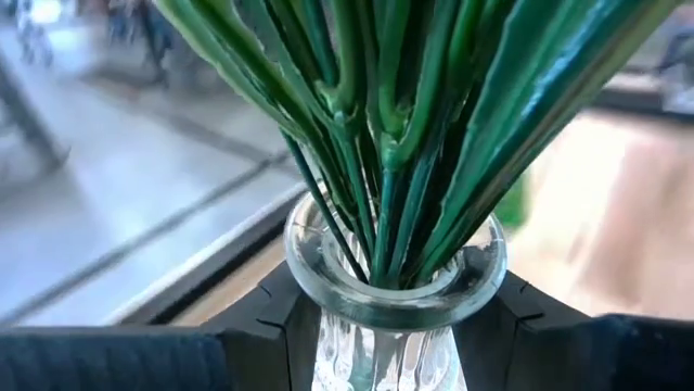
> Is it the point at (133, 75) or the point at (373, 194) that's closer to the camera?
point at (373, 194)
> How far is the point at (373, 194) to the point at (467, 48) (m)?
0.03
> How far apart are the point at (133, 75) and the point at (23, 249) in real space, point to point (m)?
2.19
